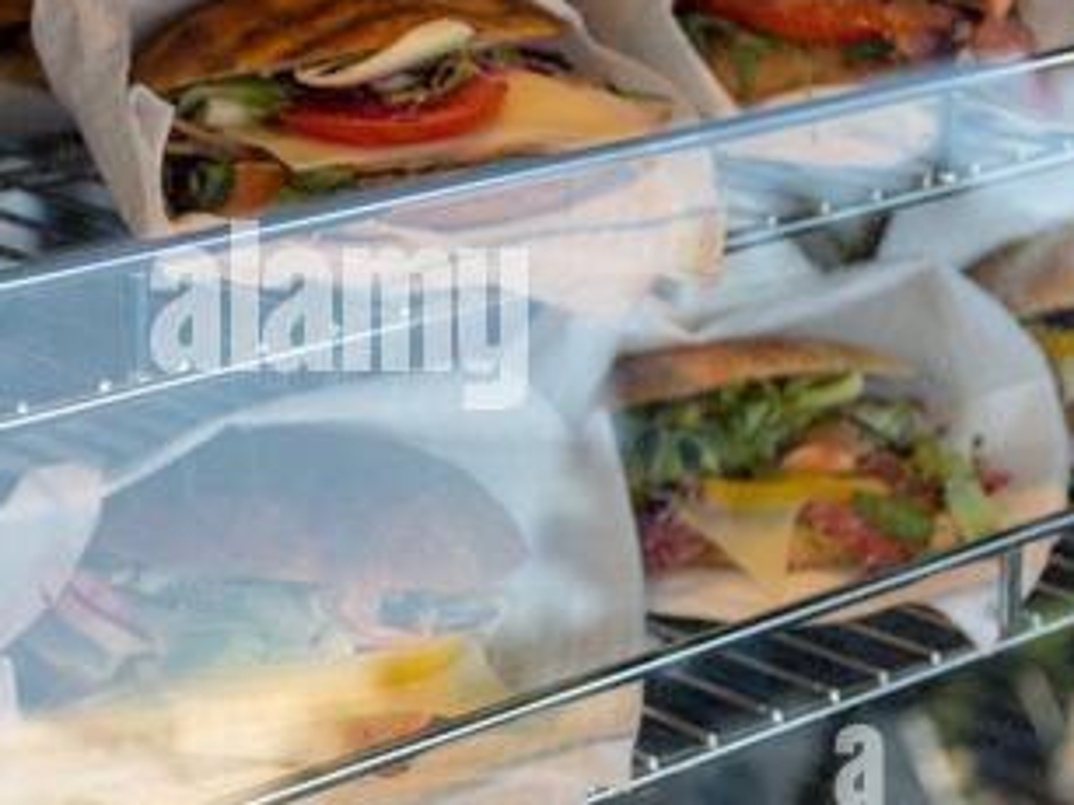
Query: What's the distance from my viewpoint to the spot at pixel (x=337, y=467) in mm? Answer in JSON.
Result: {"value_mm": 1141}
Query: distance camera the cheese slice at (x=502, y=138)
Report lengths in mm. Answer in JSON.
Result: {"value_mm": 1162}
Query: what depth is the sandwich wrapped in white paper at (x=323, y=607) at
Report lengths in mm. Answer in JSON.
Result: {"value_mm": 1148}
Query: Distance of the sandwich wrapped in white paper at (x=323, y=607) relative to the cheese slice at (x=502, y=138) in mm? Answer in JSON.
Result: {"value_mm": 133}
Query: Q: distance between the toasted ciabatta sandwich at (x=365, y=85) and the crusty bread crust at (x=323, y=26) in mm? Answer in JSON.
Result: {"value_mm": 23}
